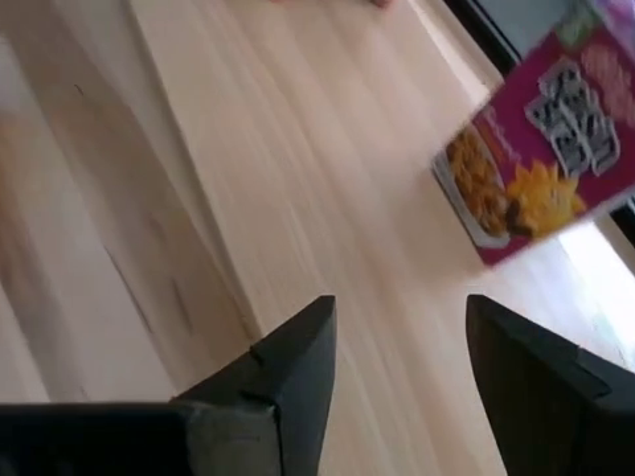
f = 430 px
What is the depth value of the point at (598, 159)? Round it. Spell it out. Sixteen centimetres.
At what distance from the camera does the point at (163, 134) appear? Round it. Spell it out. Twenty-seven centimetres.
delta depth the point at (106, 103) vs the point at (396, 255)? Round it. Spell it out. Five centimetres.
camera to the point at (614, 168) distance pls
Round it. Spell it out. Sixteen centimetres.
